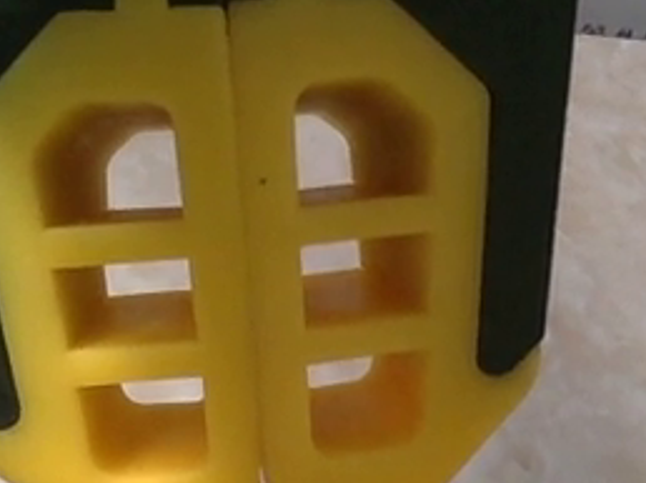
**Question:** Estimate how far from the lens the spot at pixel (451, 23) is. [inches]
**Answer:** 2.9 inches

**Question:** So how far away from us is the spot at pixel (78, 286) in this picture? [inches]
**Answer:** 3.2 inches

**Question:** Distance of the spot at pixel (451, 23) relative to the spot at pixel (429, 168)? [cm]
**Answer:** 1.2 centimetres

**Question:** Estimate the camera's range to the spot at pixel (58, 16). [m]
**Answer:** 0.070 metres

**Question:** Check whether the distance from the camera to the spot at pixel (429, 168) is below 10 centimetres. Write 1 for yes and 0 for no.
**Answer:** 1

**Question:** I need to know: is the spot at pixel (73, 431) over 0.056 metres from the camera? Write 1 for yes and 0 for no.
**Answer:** 1

